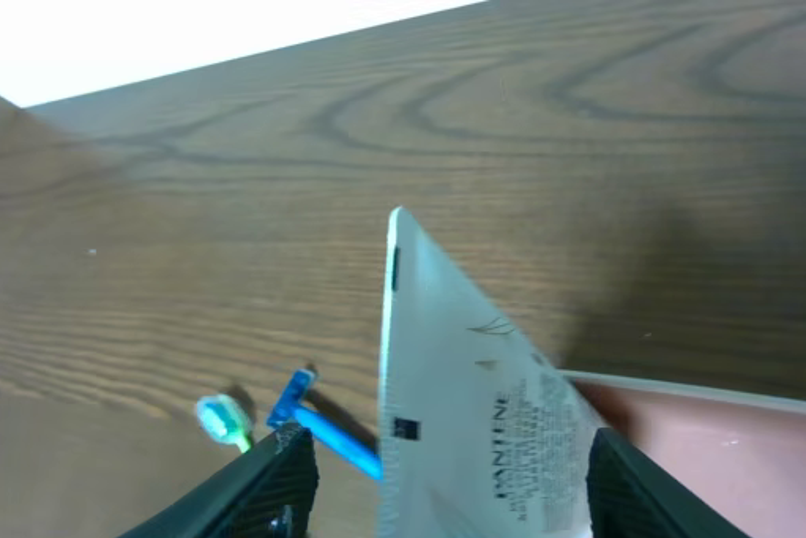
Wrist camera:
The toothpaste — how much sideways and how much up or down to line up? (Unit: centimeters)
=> right: 0.9 centimetres, up: 0.6 centimetres
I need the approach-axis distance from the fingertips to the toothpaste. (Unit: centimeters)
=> 0.5 centimetres
